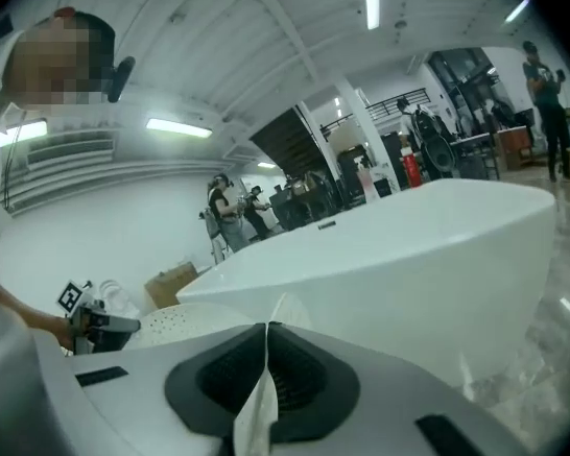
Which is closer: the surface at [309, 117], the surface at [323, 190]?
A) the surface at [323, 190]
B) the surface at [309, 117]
A
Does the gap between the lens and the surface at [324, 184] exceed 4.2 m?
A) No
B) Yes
A
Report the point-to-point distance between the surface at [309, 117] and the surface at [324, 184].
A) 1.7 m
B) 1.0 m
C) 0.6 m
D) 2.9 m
A
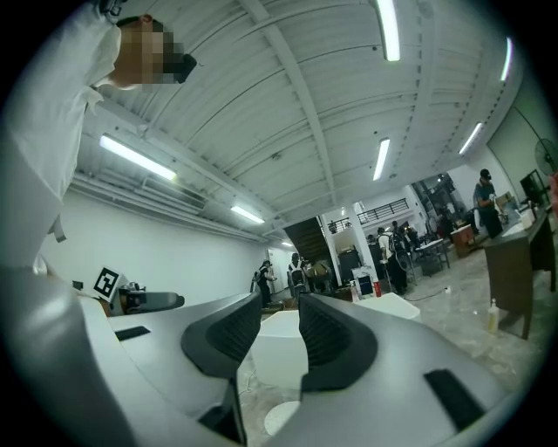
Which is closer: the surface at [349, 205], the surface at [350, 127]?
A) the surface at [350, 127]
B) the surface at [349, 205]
A
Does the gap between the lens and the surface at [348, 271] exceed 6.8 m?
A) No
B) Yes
A
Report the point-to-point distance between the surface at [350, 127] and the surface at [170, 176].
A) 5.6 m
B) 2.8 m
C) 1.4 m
B
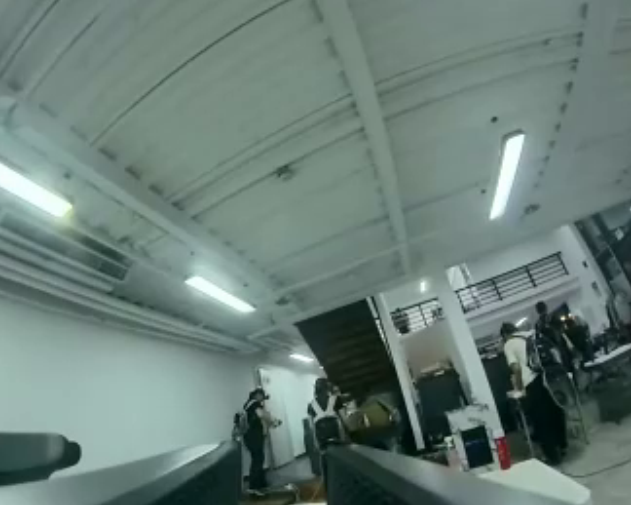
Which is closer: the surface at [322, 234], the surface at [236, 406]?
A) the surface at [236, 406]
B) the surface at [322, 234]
B
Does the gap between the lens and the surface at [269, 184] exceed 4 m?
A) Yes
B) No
B
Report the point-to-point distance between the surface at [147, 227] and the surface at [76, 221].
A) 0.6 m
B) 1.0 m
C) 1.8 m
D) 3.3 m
A
